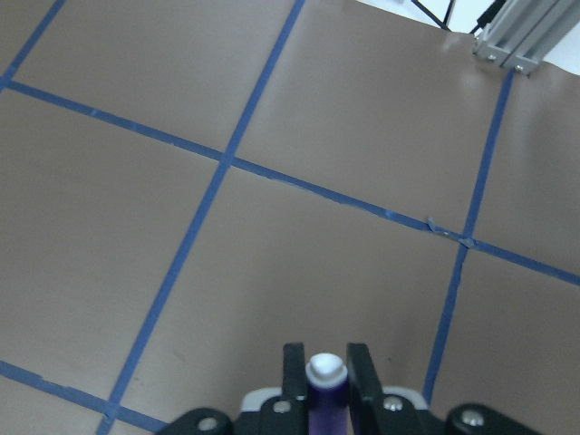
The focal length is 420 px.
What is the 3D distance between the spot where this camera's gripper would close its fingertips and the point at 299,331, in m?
0.211

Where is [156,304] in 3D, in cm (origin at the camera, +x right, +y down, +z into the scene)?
(-11.8, 7.4, 36.5)

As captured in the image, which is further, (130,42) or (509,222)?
(130,42)

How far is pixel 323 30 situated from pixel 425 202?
22.3 cm

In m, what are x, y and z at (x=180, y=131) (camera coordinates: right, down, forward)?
(-0.111, -0.087, 0.417)

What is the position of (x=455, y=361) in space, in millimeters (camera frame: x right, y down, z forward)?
(143, 125, 369)

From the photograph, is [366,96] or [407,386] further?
[366,96]

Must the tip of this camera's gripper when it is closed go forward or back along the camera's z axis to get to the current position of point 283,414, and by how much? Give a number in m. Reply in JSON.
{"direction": "back", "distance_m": 0.050}

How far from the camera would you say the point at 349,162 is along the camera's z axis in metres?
0.420

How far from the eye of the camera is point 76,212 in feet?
1.262

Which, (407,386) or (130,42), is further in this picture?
(130,42)

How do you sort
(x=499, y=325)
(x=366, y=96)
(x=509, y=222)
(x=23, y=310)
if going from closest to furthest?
(x=23, y=310) < (x=499, y=325) < (x=509, y=222) < (x=366, y=96)

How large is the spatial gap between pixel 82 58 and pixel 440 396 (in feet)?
1.559

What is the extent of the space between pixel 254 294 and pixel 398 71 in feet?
0.935

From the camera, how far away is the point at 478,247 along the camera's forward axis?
40.3 cm

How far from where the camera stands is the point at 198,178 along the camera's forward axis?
0.403 m

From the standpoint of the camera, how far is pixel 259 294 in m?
0.374

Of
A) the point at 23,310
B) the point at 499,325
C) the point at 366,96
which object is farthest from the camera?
the point at 366,96

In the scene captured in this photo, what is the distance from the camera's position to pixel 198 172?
40.5 cm

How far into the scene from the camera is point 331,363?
0.456 ft

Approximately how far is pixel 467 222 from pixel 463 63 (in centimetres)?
18.6

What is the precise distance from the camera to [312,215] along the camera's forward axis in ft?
1.314

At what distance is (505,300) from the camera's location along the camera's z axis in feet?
1.278

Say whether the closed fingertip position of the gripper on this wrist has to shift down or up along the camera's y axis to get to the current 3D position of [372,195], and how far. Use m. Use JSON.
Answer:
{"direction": "up", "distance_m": 0.081}

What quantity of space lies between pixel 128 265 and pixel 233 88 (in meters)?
0.205

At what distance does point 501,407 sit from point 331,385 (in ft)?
1.011

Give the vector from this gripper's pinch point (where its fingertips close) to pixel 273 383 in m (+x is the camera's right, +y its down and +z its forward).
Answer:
(-0.029, 0.081, 0.193)
